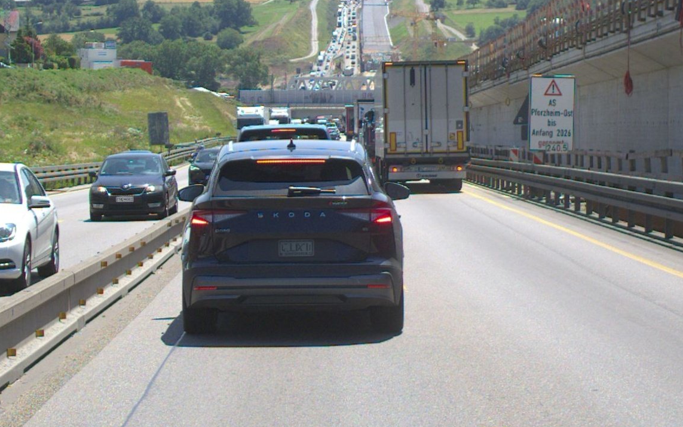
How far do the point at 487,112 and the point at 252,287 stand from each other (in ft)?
151

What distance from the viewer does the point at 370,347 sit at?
15.7 meters

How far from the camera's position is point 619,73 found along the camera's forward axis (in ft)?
215

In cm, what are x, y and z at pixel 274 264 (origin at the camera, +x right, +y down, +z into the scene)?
(-51, 39, 1575)

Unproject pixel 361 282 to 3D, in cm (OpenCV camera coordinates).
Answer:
(15, 52, 1567)

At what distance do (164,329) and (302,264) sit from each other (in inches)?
79.1

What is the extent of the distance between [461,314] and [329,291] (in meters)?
3.24

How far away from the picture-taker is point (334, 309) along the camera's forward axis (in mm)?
15882

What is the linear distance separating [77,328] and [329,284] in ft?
7.15

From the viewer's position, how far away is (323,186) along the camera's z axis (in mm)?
15898

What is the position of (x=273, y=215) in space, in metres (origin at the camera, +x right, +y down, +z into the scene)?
(-0.52, 0.02, 15.67)

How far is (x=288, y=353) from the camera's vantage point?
15167mm

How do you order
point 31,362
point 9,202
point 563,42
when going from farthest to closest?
1. point 563,42
2. point 9,202
3. point 31,362

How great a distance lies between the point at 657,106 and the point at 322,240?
44.4 meters

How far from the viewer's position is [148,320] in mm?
18188

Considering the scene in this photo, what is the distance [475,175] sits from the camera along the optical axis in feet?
211

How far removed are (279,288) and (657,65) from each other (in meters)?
42.9

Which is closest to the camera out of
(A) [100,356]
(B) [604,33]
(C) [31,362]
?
(C) [31,362]

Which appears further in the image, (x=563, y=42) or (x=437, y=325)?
(x=563, y=42)

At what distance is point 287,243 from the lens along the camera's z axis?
1575 cm

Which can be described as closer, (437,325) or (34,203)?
(437,325)

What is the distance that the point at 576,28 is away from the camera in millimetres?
70598

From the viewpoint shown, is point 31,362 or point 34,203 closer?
point 31,362
